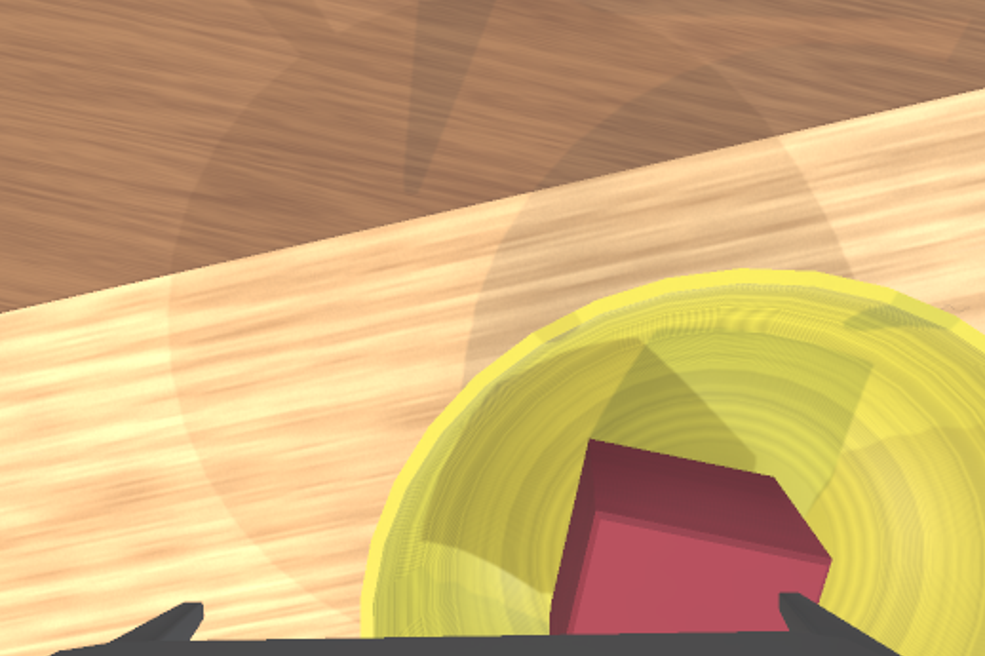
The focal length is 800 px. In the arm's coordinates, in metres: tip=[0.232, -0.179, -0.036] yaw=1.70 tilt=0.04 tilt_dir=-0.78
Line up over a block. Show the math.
Block: pixel (679, 548)
Going straight down, the gripper lands at: (511, 484)
Gap right in the picture ≈ 0.038 m
Gap up in the picture ≈ 0.003 m
Picture right, in the arm's axes = (cos(yaw), sin(yaw)) = (cos(1.70), sin(1.70)) = (-0.129, 0.992)
Picture up, in the arm's axes = (-sin(yaw), cos(yaw)) = (-0.992, -0.129)
Move = gap right · picture right + gap up · picture up = 0.038 · (-0.129, 0.992) + 0.003 · (-0.992, -0.129) = (-0.008, 0.037) m
Goal = tip + move = (0.232, -0.179) + (-0.008, 0.037) = (0.224, -0.142) m
Length of the move = √((-0.008)² + 0.037²) = 0.038 m
Lined up already (within 0.02 m)? 0.038 ≥ 0.02, so no
